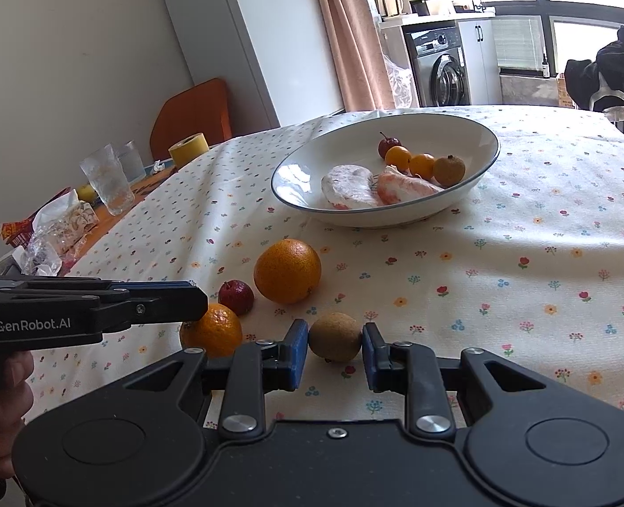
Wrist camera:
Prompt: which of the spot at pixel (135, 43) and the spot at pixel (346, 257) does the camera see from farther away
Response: the spot at pixel (135, 43)

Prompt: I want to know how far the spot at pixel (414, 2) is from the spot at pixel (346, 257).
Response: 83.5 inches

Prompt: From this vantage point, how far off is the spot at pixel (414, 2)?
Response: 60.7 inches

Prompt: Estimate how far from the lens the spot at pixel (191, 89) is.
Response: 46.2 inches

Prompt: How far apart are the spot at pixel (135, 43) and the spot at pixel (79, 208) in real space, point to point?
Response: 39.7 inches

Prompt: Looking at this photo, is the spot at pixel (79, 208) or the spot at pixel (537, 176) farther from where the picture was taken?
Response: the spot at pixel (79, 208)

